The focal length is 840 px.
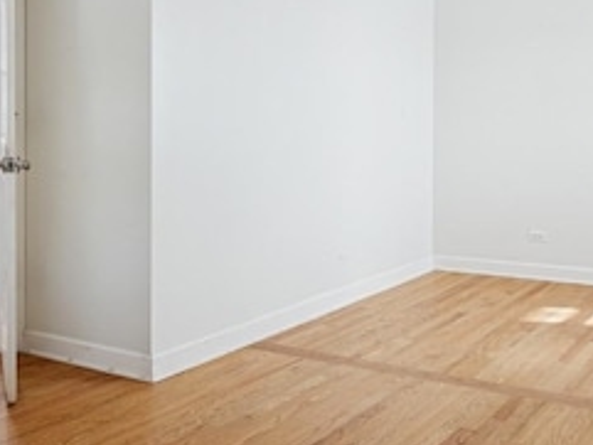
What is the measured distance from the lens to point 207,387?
375cm

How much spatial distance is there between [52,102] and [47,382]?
1.34 m

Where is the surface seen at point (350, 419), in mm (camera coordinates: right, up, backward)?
(196, -763, -3431)

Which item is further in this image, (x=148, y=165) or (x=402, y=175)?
(x=402, y=175)

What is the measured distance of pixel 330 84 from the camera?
17.3 ft

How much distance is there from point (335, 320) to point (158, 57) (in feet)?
6.78

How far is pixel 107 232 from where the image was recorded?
12.8ft

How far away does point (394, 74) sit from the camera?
6.22 meters

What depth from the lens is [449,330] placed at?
4.95 meters

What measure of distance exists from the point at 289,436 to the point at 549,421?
1036mm

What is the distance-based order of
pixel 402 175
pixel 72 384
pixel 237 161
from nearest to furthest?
1. pixel 72 384
2. pixel 237 161
3. pixel 402 175

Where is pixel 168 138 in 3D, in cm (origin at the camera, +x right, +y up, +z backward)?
(-60, 39, -384)

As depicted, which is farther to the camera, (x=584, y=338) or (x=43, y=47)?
(x=584, y=338)

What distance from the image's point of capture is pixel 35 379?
377 centimetres

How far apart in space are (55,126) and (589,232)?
4180 millimetres

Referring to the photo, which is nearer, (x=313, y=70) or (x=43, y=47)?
(x=43, y=47)

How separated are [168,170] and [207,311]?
0.77 meters

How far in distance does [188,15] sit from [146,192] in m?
0.88

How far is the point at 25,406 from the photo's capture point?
339cm

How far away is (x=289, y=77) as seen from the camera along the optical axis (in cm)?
479

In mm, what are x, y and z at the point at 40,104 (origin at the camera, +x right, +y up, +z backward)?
(-1277, 588, -4043)

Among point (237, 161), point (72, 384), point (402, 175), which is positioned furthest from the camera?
point (402, 175)

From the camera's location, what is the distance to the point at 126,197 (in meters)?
3.82
